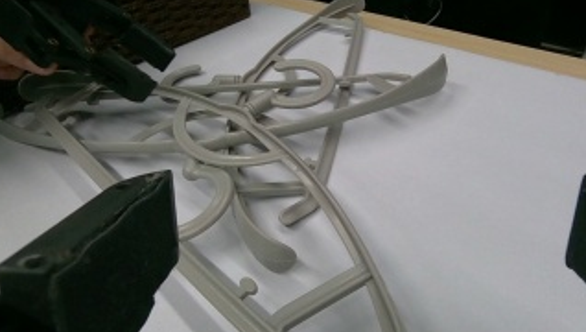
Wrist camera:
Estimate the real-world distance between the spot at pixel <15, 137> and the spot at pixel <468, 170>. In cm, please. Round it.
Straight line: 38 cm.
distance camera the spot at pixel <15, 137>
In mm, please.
I'd say 373 mm.
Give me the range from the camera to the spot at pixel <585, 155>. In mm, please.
Depth: 274 mm.
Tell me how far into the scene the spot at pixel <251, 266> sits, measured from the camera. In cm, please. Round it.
Estimated at 24 cm.
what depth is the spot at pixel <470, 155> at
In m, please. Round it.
Roughly 0.29 m from the viewpoint.
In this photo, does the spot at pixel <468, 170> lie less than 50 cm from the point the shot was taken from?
yes
